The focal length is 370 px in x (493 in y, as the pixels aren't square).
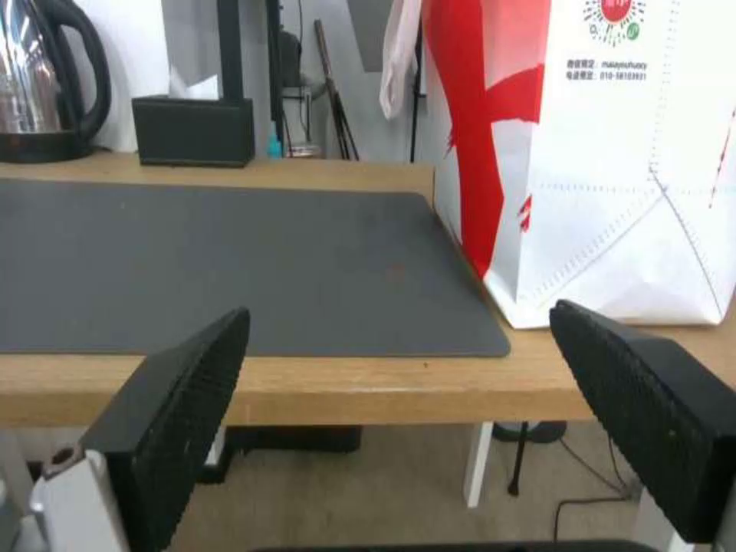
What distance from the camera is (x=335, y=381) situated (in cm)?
25.3

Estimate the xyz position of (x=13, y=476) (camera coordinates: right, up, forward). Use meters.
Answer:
(-0.888, -0.362, 0.917)

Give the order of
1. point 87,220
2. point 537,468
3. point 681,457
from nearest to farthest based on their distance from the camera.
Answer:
1. point 681,457
2. point 87,220
3. point 537,468

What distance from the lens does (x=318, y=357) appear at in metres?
0.272

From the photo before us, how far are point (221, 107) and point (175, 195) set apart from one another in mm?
203

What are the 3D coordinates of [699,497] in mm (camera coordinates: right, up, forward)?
(64, -31, 71)

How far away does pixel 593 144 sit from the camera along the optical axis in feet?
0.894

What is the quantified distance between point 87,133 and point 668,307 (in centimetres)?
95.9

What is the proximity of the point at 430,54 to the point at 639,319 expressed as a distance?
0.260 m

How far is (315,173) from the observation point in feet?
2.436

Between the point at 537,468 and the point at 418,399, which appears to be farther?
the point at 537,468

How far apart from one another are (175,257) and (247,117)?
42.9cm

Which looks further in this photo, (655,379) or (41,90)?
(41,90)

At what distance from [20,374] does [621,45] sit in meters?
0.441

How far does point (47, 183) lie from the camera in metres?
0.584

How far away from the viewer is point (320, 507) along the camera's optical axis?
114.0 centimetres

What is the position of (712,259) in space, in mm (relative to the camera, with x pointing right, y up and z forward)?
(279, 14, 299)

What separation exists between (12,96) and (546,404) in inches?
35.59

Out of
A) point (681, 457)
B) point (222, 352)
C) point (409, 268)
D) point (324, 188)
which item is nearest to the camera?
point (681, 457)

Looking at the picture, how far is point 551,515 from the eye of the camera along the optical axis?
117.7 cm

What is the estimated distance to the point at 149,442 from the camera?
2.65 inches

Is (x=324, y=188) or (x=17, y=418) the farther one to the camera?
(x=324, y=188)

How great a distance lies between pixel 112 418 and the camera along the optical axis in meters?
0.071
